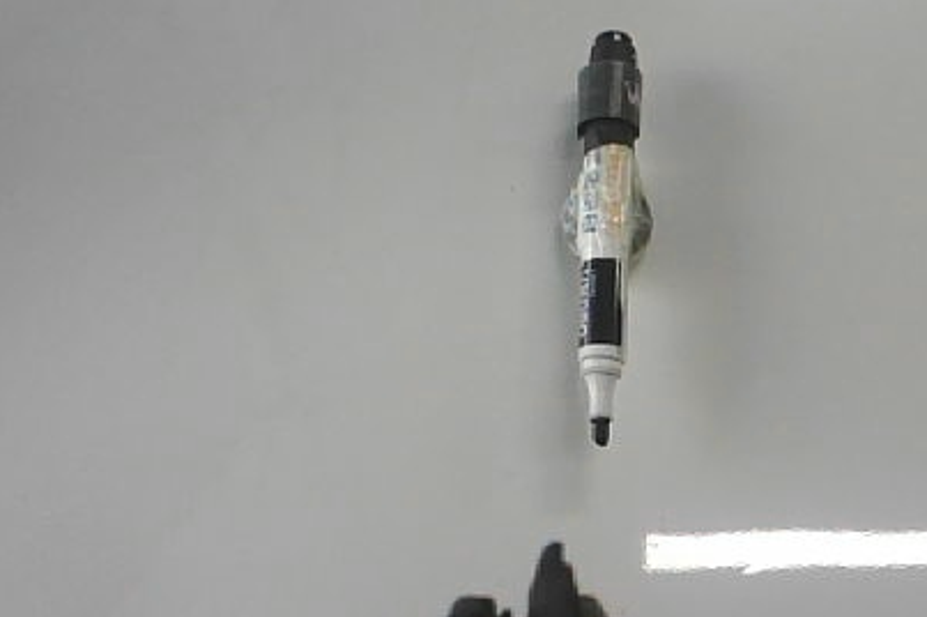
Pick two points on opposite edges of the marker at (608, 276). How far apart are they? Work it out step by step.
Physical size ≈ 13.2 cm
Endpoints: (608, 33), (608, 443)
Size in pixels = 443 − 33 = 410 px
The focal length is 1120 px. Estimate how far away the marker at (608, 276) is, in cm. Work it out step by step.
Distance from the camera = focal length × physical size / size in pixels = 1120 × 13.2 / 410 = 36.1 cm
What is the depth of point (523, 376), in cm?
37.3
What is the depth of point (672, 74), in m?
0.393
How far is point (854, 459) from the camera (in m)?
0.361
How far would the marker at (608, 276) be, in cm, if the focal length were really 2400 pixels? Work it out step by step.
Distance from the camera = focal length × physical size / size in pixels = 2400 × 13.2 / 410 = 77.3 cm
